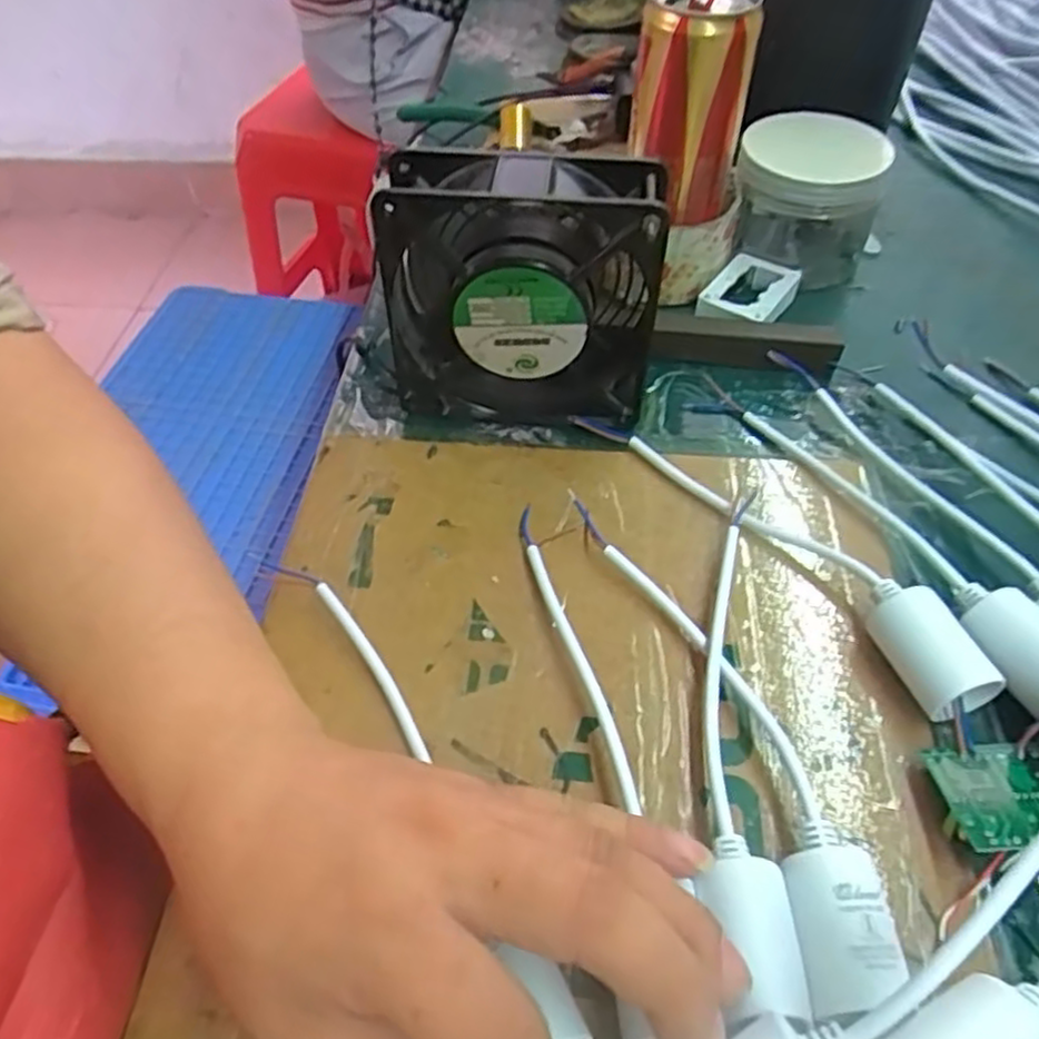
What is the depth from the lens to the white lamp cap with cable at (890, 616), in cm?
33.8
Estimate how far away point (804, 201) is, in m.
0.437
